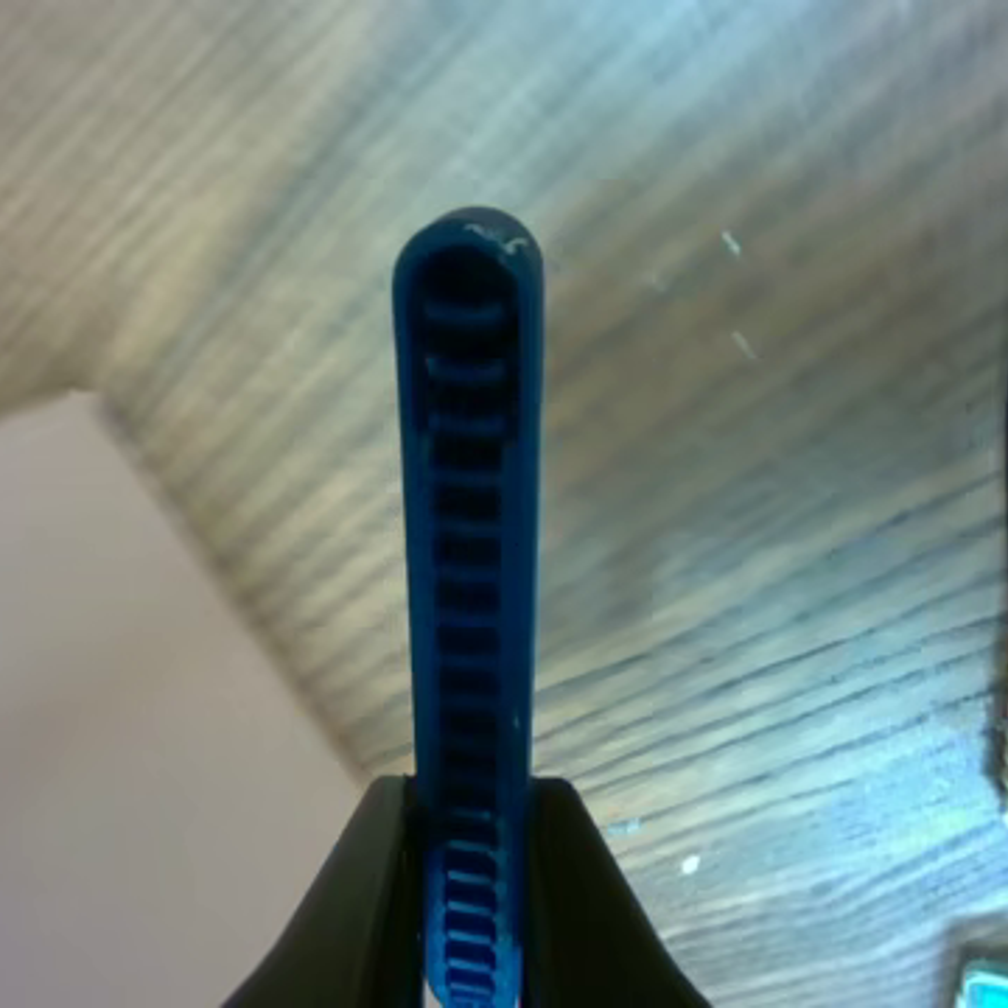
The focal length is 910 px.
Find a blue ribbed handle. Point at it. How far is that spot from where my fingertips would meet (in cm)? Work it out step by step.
Where the fingertips would meet: pixel (463, 833), depth ≈ 9.5 cm
Blue ribbed handle: pixel (469, 261), depth ≈ 6.2 cm
Forward = object depth − fingertip depth = 6.2 − 9.5 = -3.3 cm
Right of the fingertips ≈ 0.0 cm
Down from the fingertips ≈ -5.1 cm
Straight-line distance = √(forward² + right² + down²) = √((-3.3)² + 0.0² + (-5.1)²) = 6.1 cm
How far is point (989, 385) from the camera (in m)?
0.155
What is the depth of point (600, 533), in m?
0.182
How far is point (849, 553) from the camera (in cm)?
17.1
